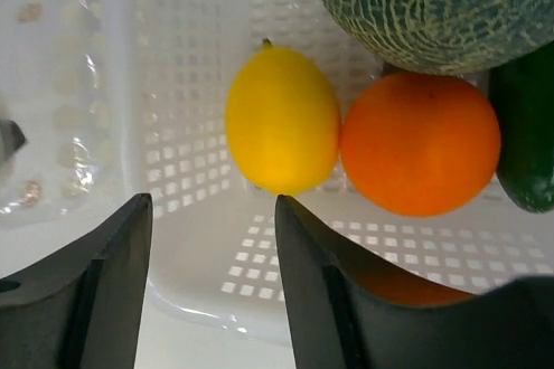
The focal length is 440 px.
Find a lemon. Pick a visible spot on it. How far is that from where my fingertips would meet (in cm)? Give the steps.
Where the fingertips would meet: pixel (211, 205), depth ≈ 14.9 cm
Lemon: pixel (283, 123), depth ≈ 23.1 cm
Forward = object depth - fingertip depth = 23.1 - 14.9 = 8.2 cm
Right of the fingertips ≈ 3.7 cm
Down from the fingertips ≈ -3.2 cm
Straight-line distance = √(forward² + right² + down²) = √(8.2² + 3.7² + (-3.2)²) = 9.5 cm
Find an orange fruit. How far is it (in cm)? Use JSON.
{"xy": [420, 145], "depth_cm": 20.0}
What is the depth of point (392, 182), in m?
0.211
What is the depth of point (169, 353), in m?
0.367
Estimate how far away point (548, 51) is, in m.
0.196
